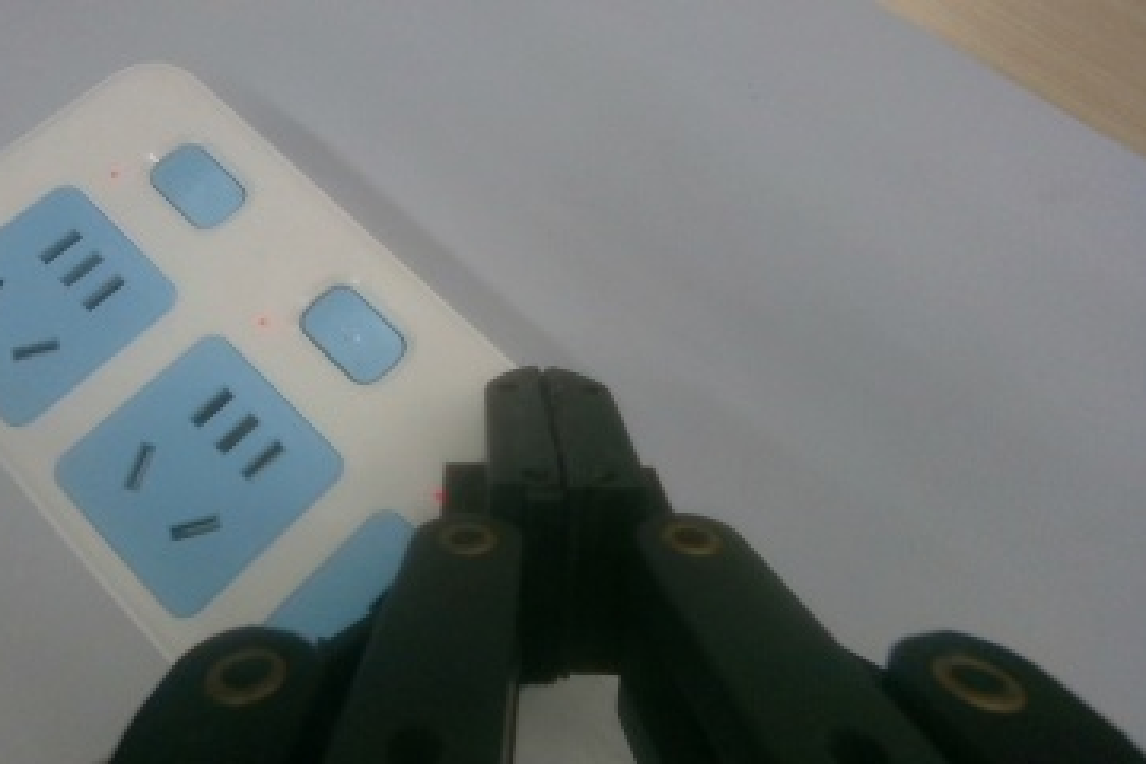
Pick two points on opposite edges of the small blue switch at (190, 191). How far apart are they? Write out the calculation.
Real span ≈ 1.1 cm
Edges: (175, 207), (218, 164)
Apparent span = √((218 − 175)² + (207 − 164)²) = 61 px
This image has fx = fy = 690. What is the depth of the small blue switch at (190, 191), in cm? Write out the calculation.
Depth = focal length × real span / apparent span = 690 × 1.1 / 61 = 12.4 cm
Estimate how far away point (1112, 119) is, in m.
0.192
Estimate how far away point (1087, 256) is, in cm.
16.2
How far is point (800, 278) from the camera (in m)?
0.157
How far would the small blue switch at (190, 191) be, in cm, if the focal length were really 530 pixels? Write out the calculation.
Depth = focal length × real span / apparent span = 530 × 1.1 / 61 = 9.6 cm
